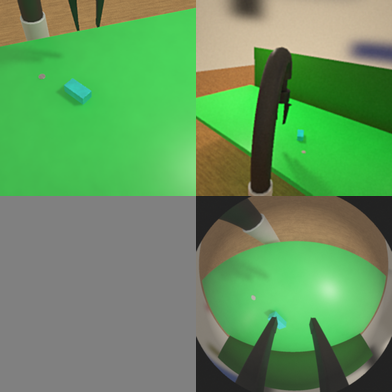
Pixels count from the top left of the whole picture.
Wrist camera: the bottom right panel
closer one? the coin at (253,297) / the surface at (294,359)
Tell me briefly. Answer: Going with the coin at (253,297).
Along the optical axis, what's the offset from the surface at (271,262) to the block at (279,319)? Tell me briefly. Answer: It's 5.7 cm deeper.
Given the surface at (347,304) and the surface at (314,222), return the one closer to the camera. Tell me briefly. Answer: The surface at (347,304) is nearer.
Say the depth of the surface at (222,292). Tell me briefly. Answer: Looks like 20.8 cm.
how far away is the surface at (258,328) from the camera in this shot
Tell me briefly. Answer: It's about 29.1 cm away.
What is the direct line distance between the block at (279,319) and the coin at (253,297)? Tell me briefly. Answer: I'd say 12.9 cm.
